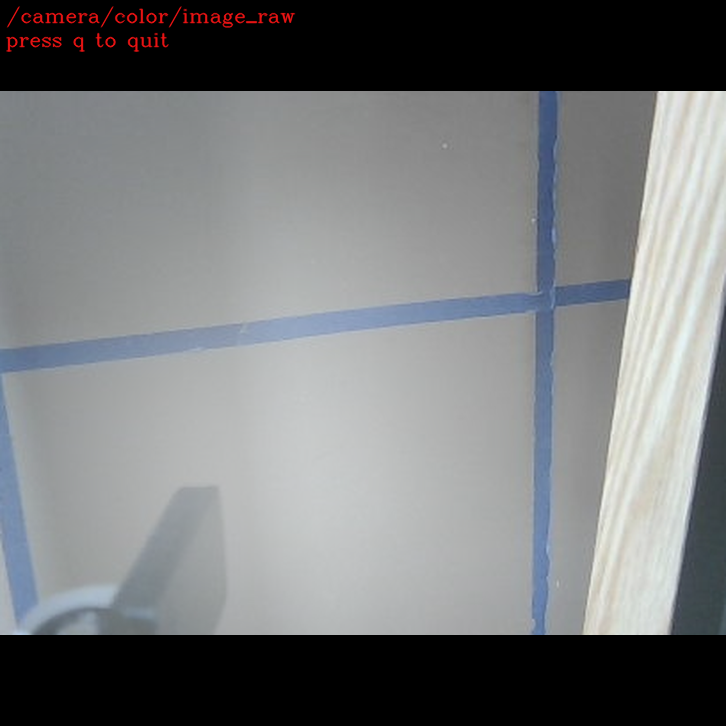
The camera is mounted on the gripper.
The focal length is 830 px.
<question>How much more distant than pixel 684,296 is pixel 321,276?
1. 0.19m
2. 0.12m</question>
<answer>1</answer>
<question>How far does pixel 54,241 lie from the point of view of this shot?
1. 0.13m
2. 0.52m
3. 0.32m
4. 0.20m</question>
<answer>3</answer>
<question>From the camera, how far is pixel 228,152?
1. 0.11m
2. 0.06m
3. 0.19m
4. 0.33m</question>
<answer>4</answer>
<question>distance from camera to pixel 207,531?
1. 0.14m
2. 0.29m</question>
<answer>1</answer>
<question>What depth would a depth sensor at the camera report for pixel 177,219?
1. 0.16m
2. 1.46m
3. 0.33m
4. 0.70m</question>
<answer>3</answer>
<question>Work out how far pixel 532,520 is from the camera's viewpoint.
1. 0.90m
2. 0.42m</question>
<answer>2</answer>
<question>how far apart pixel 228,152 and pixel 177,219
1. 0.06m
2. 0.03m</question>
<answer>2</answer>
